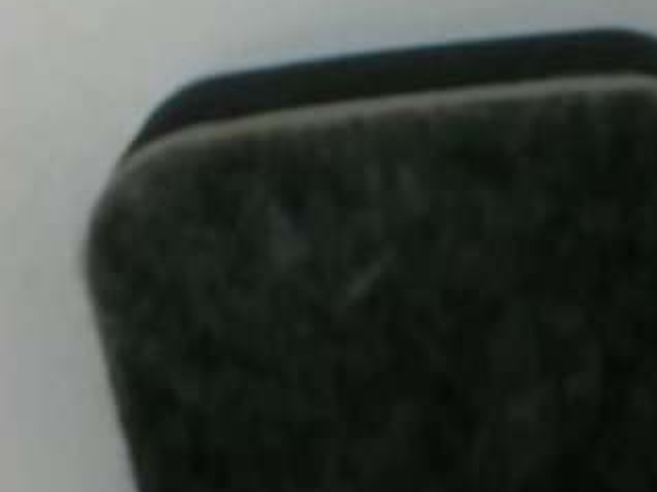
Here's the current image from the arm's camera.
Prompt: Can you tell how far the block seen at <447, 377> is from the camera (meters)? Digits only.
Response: 0.093

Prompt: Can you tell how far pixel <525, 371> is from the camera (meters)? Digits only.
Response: 0.092

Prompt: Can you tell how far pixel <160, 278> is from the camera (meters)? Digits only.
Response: 0.090

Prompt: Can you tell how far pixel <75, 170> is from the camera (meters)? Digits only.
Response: 0.110

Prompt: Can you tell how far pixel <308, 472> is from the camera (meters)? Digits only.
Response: 0.095

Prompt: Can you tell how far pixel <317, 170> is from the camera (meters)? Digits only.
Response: 0.088

